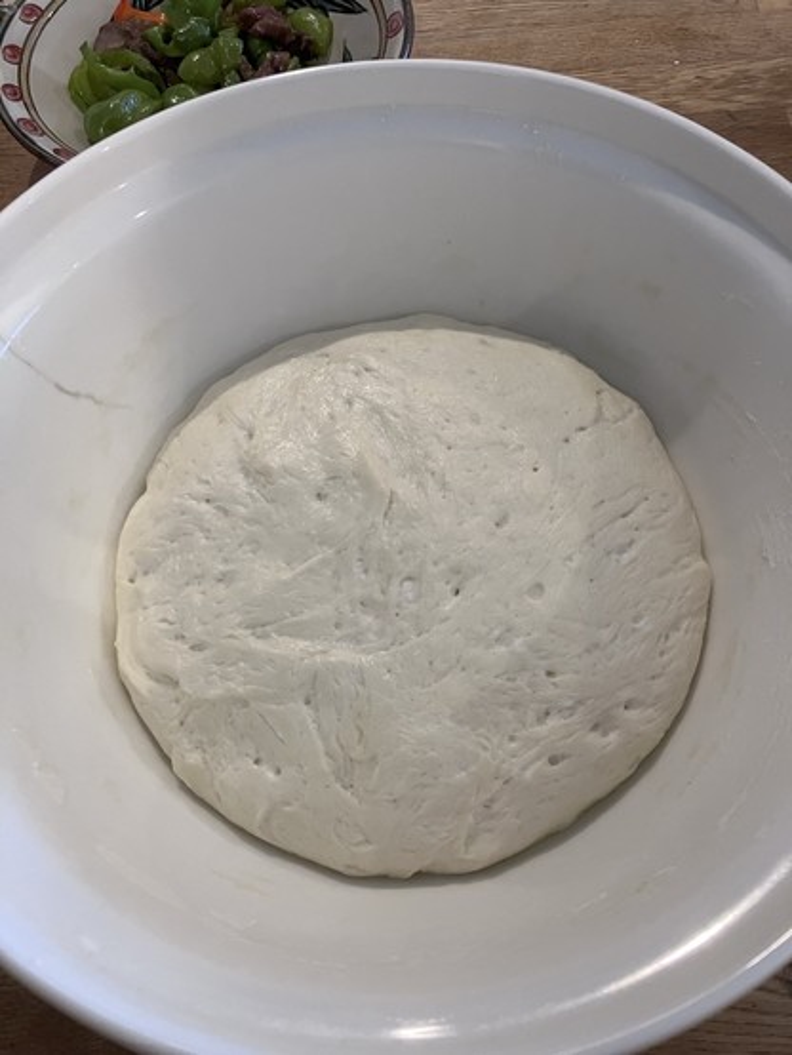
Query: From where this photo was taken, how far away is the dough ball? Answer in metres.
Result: 0.563 m
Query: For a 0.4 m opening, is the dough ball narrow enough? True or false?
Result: true
